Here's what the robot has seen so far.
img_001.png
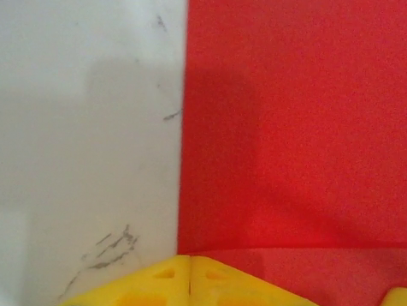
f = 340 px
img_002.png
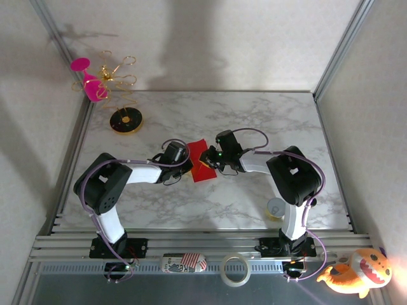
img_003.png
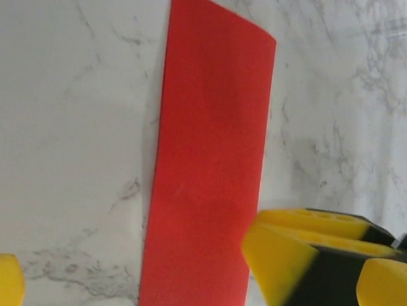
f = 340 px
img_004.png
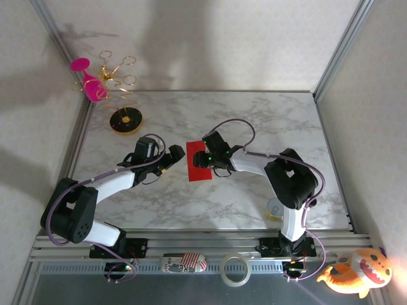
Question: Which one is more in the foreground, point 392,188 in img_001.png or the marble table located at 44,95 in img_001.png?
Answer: the marble table located at 44,95 in img_001.png

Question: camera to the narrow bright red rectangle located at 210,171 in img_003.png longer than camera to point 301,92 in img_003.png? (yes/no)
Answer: no

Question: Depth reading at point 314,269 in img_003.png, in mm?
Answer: 136 millimetres

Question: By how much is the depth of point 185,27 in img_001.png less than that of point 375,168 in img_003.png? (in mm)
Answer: 362 millimetres

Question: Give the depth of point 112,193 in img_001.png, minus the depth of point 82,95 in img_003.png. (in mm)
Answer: -63 millimetres

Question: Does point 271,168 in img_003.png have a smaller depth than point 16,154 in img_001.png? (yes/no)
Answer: no

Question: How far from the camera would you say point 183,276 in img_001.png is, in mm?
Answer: 75 millimetres

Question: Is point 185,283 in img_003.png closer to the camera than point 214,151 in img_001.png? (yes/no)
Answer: no

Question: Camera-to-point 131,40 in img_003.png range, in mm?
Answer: 158 millimetres

